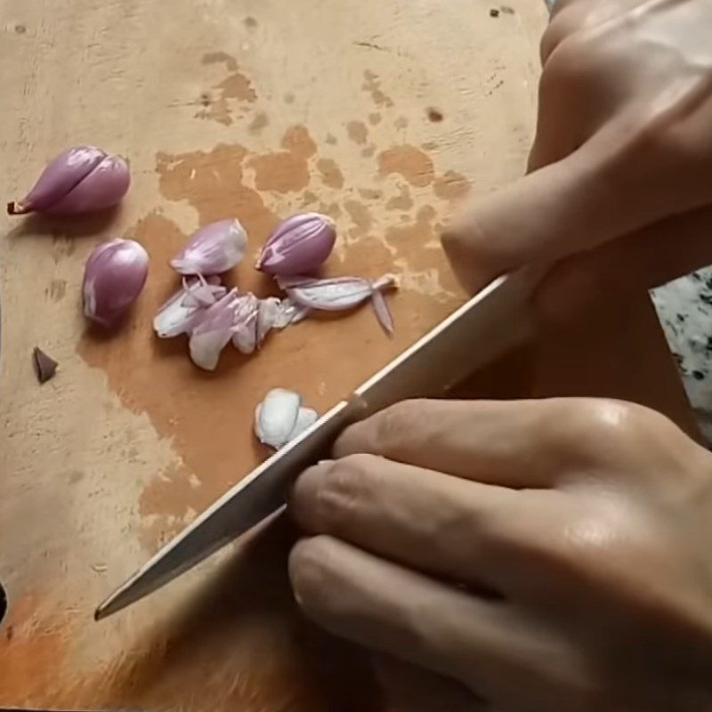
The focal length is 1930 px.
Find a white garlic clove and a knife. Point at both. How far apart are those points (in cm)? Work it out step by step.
White garlic clove: at (277, 416), depth ≈ 63.0 cm
Knife: at (372, 396), depth ≈ 61.0 cm
Gap across the image ≈ 3.2 cm
Depth gap = 63.0 − 61.0 = 2.0 cm
Straight-line distance = √(gap across the image² + depth gap²) = √(3.2² + 2.0²) = 3.8 cm
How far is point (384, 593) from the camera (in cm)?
55.6
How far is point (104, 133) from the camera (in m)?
0.685
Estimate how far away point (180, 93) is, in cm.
69.5
